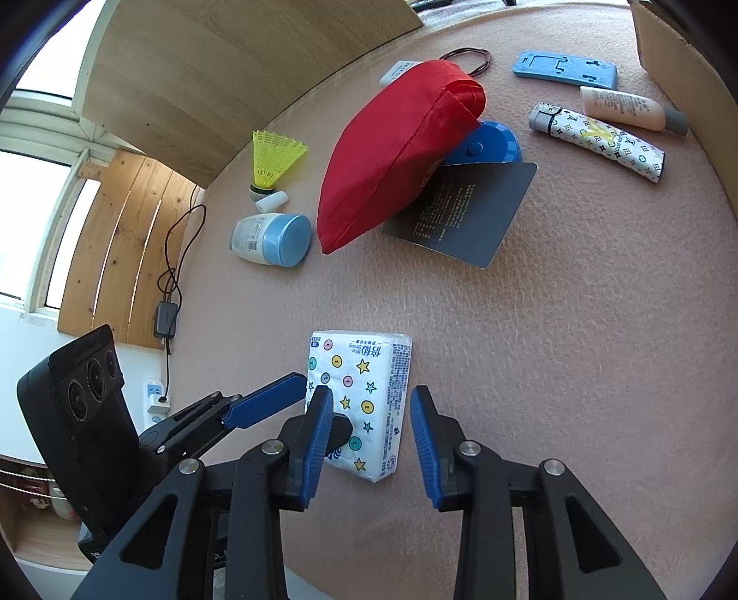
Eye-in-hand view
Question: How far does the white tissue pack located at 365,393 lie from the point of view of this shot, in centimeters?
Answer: Roughly 13.3 cm.

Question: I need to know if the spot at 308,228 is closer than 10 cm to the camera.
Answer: nope

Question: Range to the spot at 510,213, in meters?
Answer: It's roughly 0.095 m from the lens.

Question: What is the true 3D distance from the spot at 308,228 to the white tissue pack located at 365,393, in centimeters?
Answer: That's roughly 14.1 cm.

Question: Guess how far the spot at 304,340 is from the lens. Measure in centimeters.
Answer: Close to 20.6 cm.

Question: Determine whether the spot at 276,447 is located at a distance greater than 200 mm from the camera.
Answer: nope

